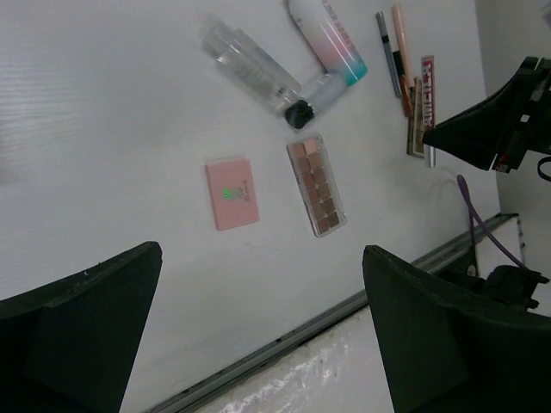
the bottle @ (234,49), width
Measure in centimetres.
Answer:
Looks like 3.8 cm.
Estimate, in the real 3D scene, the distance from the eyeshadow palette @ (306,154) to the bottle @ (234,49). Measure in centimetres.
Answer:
Estimated: 15.3 cm.
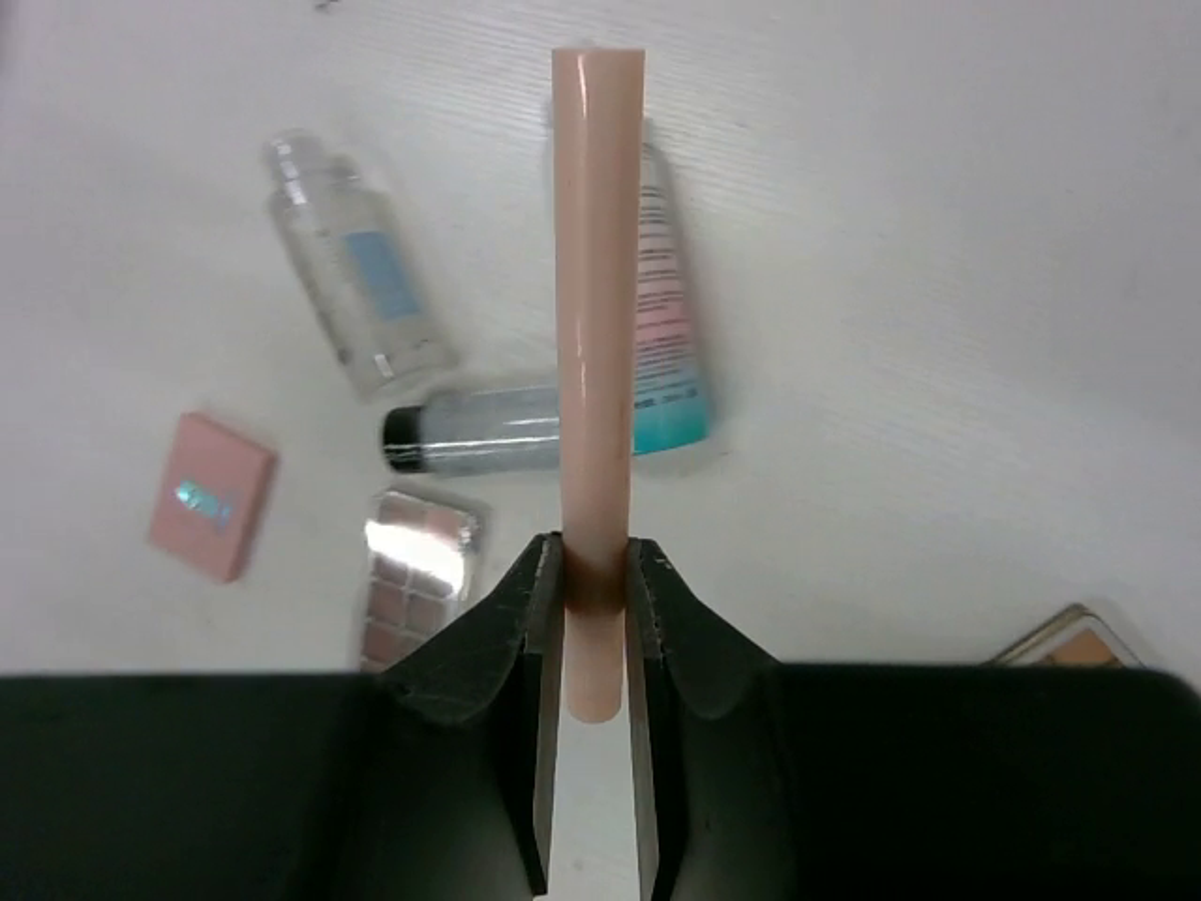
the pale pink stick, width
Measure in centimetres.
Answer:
Looks like 1.2 cm.
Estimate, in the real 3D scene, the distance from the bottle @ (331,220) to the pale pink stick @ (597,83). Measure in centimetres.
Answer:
Estimated: 23.3 cm.
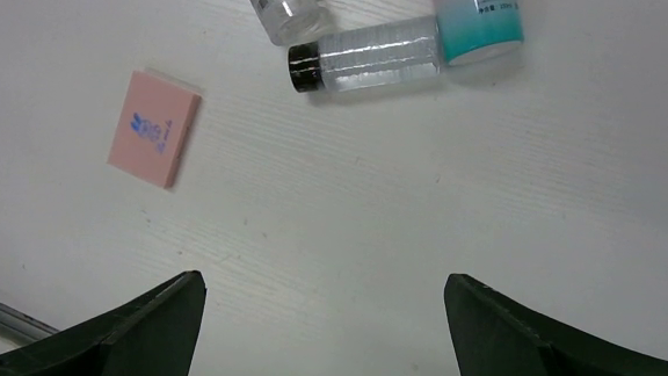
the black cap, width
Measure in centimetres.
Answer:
Looks like 1.9 cm.
